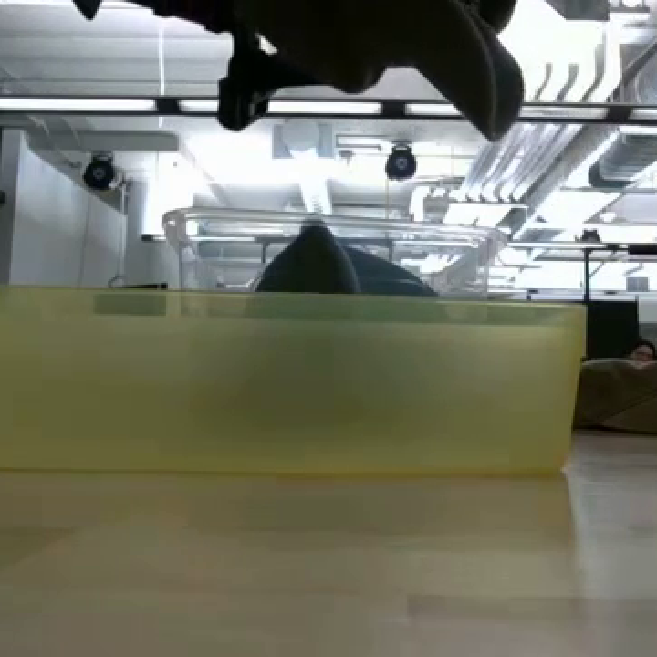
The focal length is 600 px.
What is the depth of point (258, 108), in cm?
48.2
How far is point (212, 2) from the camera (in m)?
0.399
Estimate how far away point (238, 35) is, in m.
0.417
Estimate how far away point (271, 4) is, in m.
0.463
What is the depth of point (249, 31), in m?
0.426
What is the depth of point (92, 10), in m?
0.437
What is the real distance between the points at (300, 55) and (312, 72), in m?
0.031
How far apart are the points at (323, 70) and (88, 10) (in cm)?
18.2
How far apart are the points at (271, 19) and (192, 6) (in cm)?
8.7
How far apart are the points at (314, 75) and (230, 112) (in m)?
0.069
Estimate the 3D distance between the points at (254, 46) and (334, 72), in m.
0.066
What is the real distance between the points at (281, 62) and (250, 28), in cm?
3.7
